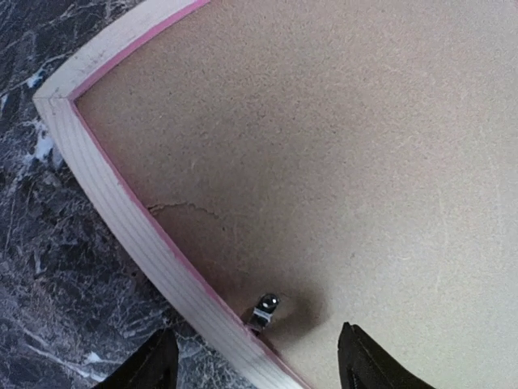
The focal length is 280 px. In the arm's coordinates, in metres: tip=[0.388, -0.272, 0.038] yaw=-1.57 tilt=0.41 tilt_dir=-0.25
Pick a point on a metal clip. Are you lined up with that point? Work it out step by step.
Metal clip: at (264, 309)
Going straight down, the gripper lands at: (254, 323)
Offset right in the picture ≈ 0.004 m
Offset up in the picture ≈ 0.006 m
Picture right, in the arm's axes = (cos(yaw), sin(yaw)) = (cos(-1.57), sin(-1.57)) = (0.001, -1.000)
Picture up, in the arm's axes = (-sin(yaw), cos(yaw)) = (1.000, 0.001)
Move = offset right · picture right + offset up · picture up = 0.004 · (0.001, -1.000) + 0.006 · (1.000, 0.001) = (0.006, -0.004) m
Goal = tip + move = (0.388, -0.272) + (0.006, -0.004) = (0.394, -0.276) m
Distance to move = √(0.006² + (-0.004)²) = 0.007 m
Lined up (within 0.02 m)? 0.007 < 0.02, so yes
